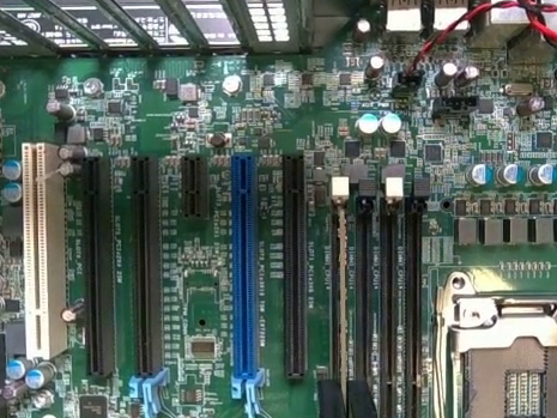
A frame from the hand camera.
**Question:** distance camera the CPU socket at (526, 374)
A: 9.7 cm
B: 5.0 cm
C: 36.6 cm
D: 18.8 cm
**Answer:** D

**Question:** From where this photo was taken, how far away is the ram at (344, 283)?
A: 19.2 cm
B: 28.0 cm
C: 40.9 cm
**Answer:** A

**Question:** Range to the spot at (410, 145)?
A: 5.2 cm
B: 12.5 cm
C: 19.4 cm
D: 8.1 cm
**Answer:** C

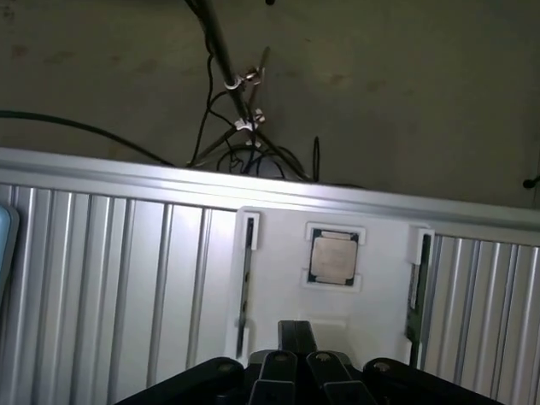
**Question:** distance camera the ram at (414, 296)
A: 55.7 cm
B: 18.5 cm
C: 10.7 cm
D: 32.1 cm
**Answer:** D

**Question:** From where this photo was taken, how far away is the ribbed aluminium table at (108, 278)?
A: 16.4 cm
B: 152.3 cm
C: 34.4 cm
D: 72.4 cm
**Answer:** C

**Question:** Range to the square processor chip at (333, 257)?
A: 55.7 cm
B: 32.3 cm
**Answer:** B

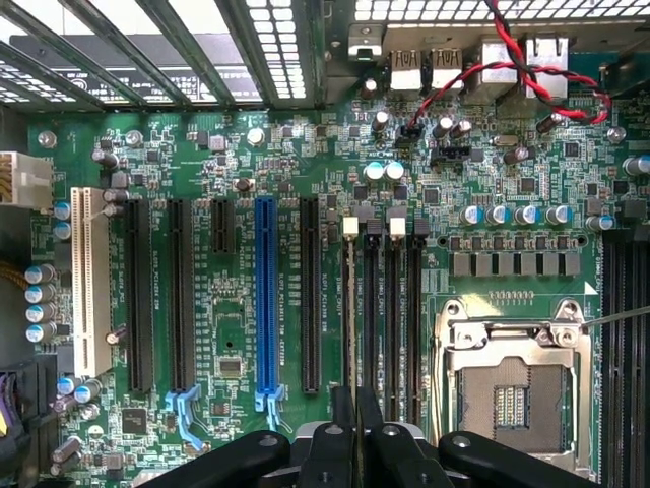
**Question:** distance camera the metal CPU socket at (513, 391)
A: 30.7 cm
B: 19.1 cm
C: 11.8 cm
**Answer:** B

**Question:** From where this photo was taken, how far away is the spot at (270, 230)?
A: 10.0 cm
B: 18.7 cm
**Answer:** B

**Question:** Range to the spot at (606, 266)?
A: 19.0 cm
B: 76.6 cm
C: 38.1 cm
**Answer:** A

